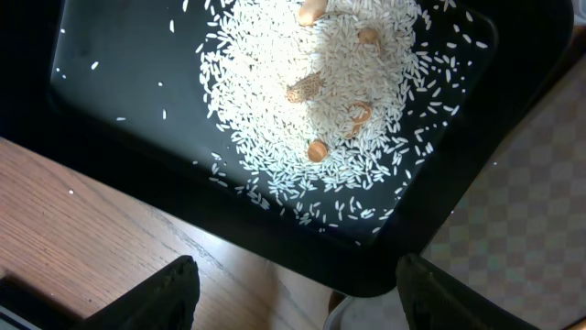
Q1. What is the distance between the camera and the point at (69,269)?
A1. Roughly 0.247 m

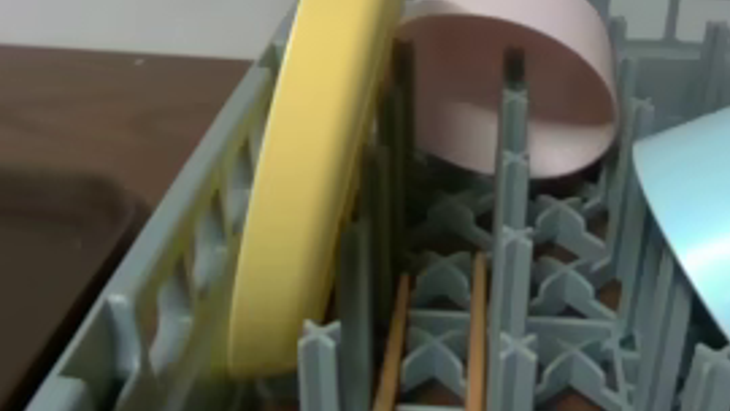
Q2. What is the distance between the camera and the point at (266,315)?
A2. Roughly 0.249 m

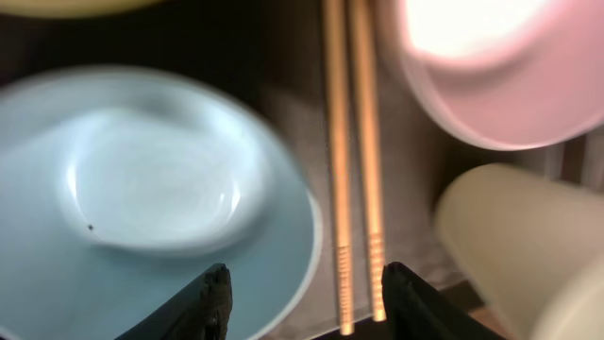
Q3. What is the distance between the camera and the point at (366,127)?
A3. Roughly 0.152 m

